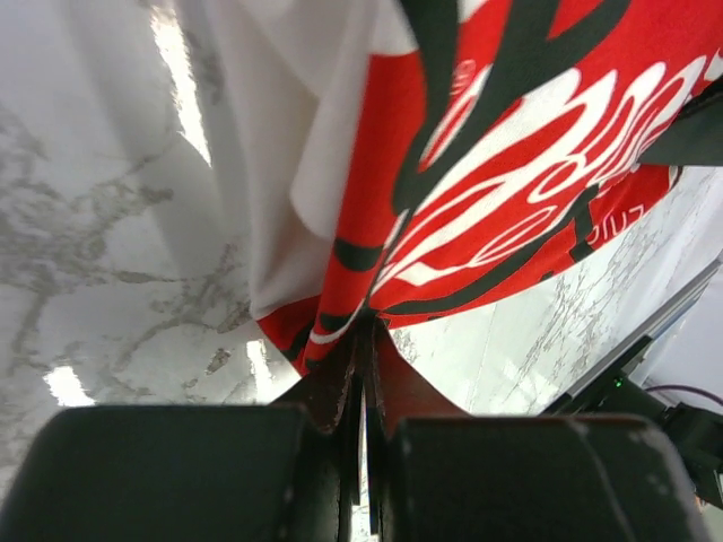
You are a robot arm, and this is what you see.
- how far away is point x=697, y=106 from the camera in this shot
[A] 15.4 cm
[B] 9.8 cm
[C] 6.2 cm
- [A] 15.4 cm
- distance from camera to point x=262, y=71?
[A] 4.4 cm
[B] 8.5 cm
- [B] 8.5 cm
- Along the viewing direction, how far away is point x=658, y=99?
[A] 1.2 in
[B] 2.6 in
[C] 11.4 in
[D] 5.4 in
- [D] 5.4 in
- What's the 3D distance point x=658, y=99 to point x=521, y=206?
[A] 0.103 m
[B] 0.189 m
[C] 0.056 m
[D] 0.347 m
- [C] 0.056 m
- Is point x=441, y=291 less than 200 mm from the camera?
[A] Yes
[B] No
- [A] Yes
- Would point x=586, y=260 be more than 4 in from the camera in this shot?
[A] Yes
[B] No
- [A] Yes
